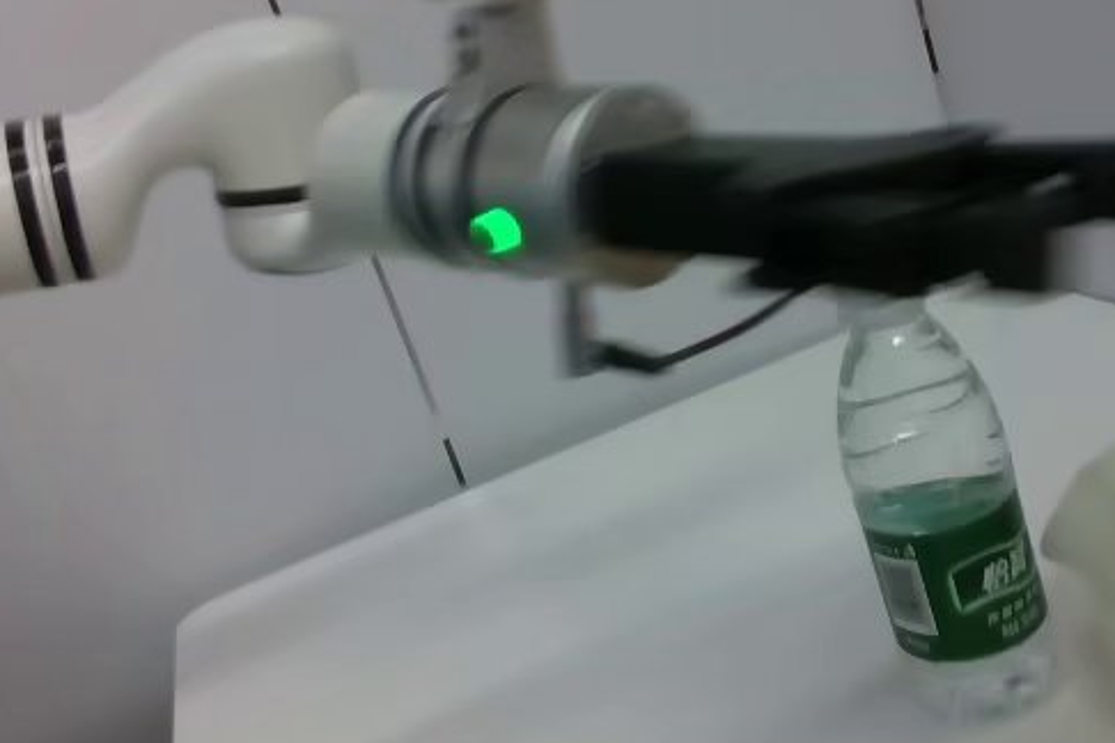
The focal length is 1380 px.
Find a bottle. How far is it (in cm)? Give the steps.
Position in the image: (923, 439)
Edges: (864, 522), (1016, 485)
Apparent size = sqrt((1016 - 864)^2 + (522 - 485)^2) = 156 px
Physical size: about 5.6 cm
Depth = focal length * physical size / apparent size = 1380 * 5.6 / 156 = 49.5 cm
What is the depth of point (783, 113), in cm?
94.9
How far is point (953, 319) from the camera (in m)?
0.944
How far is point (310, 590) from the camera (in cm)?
82.9
